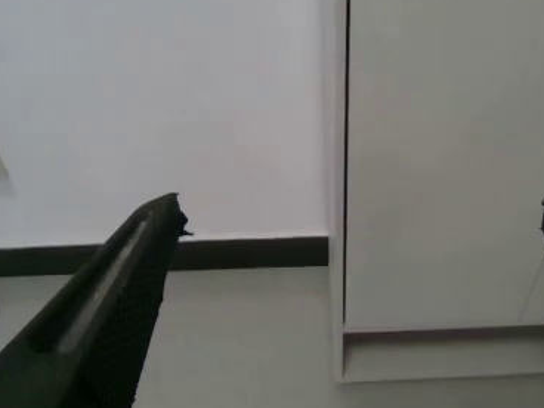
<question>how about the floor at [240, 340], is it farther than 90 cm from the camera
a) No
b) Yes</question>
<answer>a) No</answer>
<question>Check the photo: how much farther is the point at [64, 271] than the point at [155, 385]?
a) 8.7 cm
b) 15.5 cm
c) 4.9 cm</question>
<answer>b) 15.5 cm</answer>
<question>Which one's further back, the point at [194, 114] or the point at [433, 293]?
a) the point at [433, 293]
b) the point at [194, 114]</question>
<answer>b) the point at [194, 114]</answer>
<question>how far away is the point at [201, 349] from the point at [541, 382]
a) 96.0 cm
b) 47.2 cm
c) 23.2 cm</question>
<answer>b) 47.2 cm</answer>
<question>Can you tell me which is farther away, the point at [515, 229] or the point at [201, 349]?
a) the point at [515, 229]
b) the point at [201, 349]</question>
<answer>b) the point at [201, 349]</answer>
